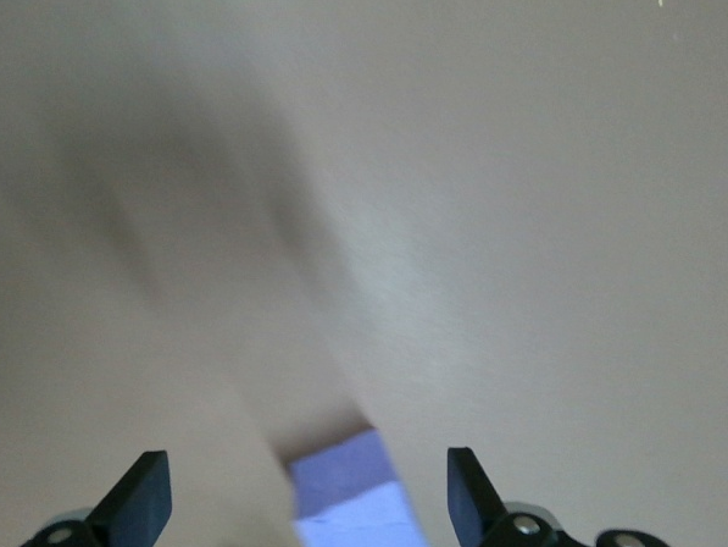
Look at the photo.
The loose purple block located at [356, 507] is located 0.11 metres from the end effector's fingertips.
